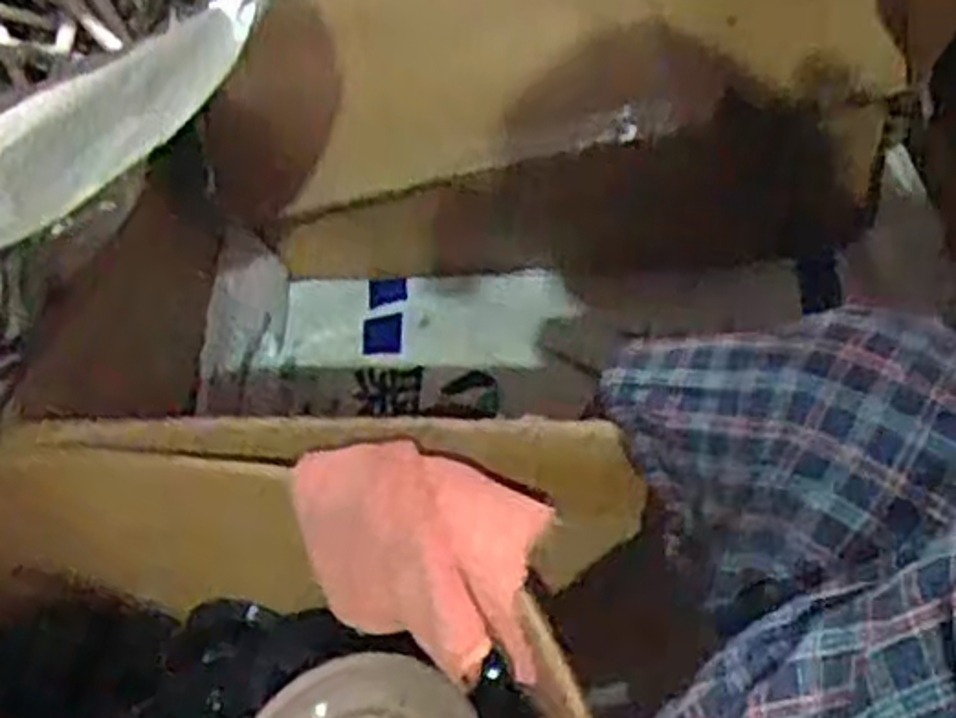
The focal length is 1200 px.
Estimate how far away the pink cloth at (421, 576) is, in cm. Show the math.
Opposite edges: (299, 461), (533, 681)
Physical span ≈ 14.8 cm
Span in the image = sqrt((533 - 299)^2 + (681 - 461)^2) = 321 px
Depth = focal length * physical span / span in the image = 1200 * 14.8 / 321 = 55.3 cm
